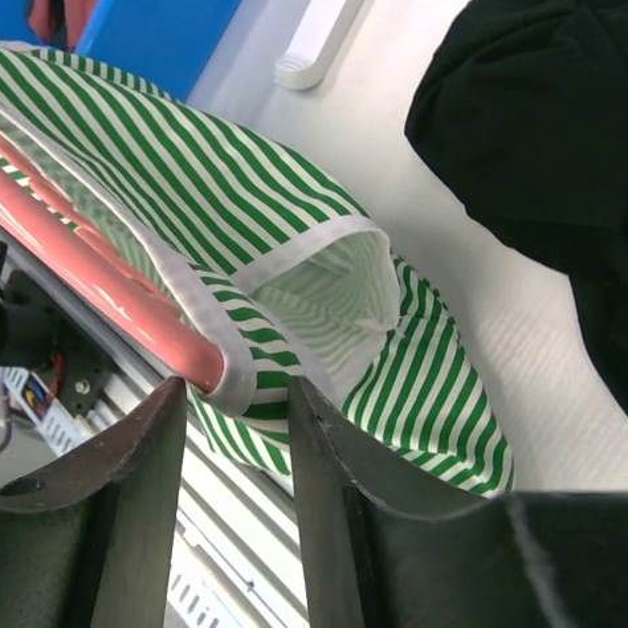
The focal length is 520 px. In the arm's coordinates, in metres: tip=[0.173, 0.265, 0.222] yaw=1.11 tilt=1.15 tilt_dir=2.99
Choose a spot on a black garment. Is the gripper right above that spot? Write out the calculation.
Black garment: pixel (542, 114)
Going straight down, the gripper lands at: (236, 384)
Gap right in the image ≈ 0.080 m
Gap up in the image ≈ 0.141 m
Image right, in the arm's axes = (cos(yaw), sin(yaw)) = (cos(1.11), sin(1.11)) = (0.445, 0.896)
Image up, in the arm's axes = (-sin(yaw), cos(yaw)) = (-0.896, 0.445)
Move = gap right × image right + gap up × image up = 0.080 × (0.445, 0.896) + 0.141 × (-0.896, 0.445) = (-0.091, 0.134) m
Target = tip + move = (0.173, 0.265) + (-0.091, 0.134) = (0.082, 0.399) m
Distance to move = √((-0.091)² + 0.134²) = 0.162 m
Lined up (within 0.02 m)? 0.162 ≥ 0.02, so no
